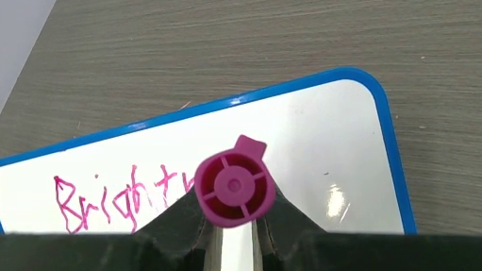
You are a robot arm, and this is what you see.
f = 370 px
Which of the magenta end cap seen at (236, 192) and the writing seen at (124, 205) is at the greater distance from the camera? The writing
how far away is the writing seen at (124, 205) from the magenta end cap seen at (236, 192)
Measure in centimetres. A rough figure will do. Roughly 18 cm
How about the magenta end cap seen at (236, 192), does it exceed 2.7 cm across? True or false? False
